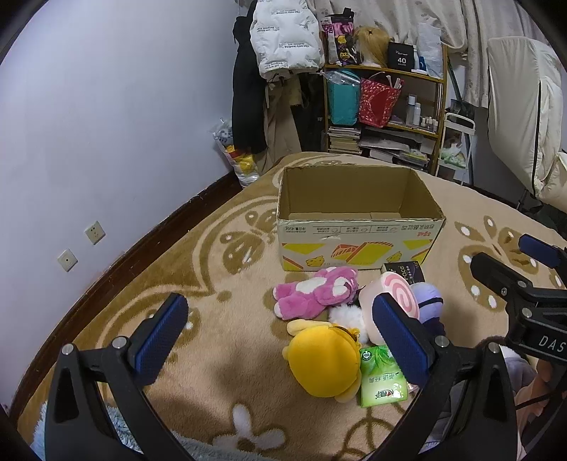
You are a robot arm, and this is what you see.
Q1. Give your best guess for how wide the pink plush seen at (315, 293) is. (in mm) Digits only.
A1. 47

